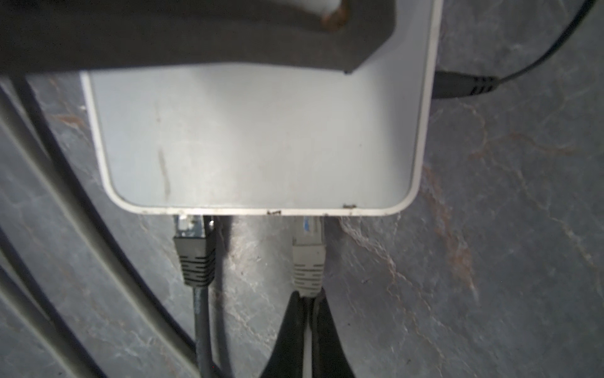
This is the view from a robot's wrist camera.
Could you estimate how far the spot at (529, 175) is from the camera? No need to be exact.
Approx. 92 millimetres
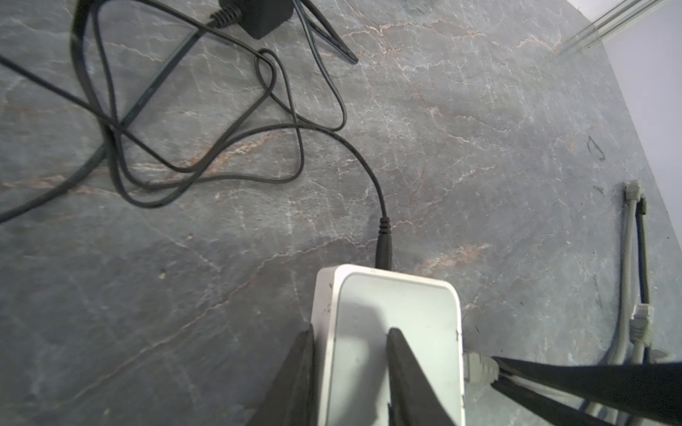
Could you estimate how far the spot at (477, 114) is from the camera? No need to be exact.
Approx. 210 millimetres
